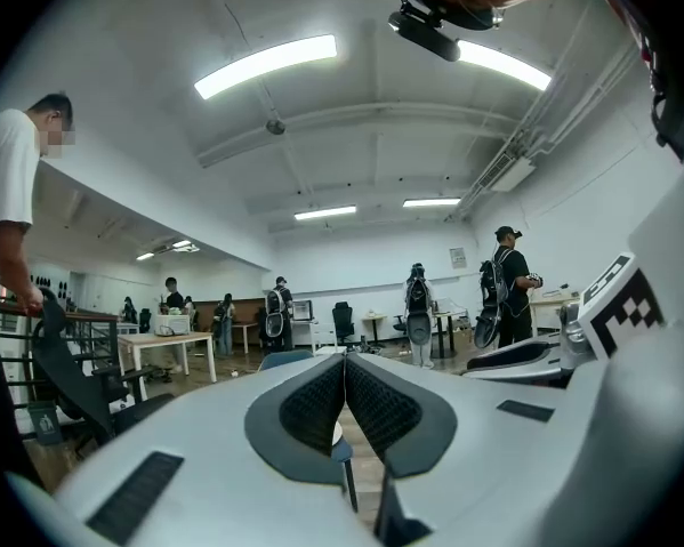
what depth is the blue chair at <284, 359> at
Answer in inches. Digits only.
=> 33.5
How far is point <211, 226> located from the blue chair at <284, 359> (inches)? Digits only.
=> 96.9
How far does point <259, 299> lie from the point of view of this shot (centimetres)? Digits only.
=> 423.9
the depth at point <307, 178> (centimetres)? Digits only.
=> 275.8
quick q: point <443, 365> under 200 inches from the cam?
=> Yep
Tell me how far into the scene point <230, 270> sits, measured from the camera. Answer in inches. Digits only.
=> 173.7
